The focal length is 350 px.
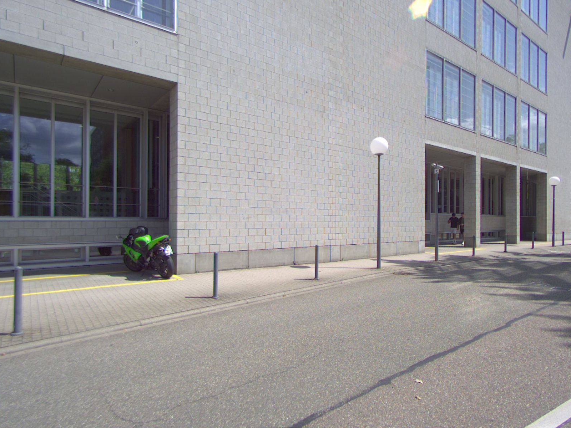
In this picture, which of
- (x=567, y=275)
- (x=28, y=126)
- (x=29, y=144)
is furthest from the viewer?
(x=29, y=144)

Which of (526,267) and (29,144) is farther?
(29,144)

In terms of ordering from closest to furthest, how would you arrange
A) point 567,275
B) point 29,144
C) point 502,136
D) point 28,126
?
point 567,275, point 28,126, point 29,144, point 502,136

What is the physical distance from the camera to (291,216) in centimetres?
1121

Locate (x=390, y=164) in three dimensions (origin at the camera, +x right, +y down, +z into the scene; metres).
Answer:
(4.28, -1.95, 14.30)

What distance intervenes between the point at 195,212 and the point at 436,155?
15356 mm

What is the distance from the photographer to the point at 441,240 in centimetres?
2104

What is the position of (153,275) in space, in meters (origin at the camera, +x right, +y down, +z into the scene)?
(-3.17, 1.43, 8.49)

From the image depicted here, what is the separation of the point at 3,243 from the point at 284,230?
24.2 ft

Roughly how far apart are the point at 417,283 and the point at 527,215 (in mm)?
28817

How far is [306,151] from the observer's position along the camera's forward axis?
11.6 meters

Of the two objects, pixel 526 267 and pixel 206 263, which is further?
pixel 526 267

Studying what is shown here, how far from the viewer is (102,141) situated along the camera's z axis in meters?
17.1

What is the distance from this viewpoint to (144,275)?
28.0ft

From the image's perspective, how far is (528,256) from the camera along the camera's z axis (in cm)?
1338

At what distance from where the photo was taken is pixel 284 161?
11025 mm

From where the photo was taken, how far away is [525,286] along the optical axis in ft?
24.6

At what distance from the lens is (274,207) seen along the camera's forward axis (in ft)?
35.4

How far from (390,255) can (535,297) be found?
6974 millimetres

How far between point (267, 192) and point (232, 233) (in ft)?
5.45

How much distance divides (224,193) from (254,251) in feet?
6.19

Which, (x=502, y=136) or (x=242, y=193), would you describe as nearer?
(x=242, y=193)

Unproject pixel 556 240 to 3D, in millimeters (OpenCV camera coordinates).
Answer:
(17028, 1599, 21855)
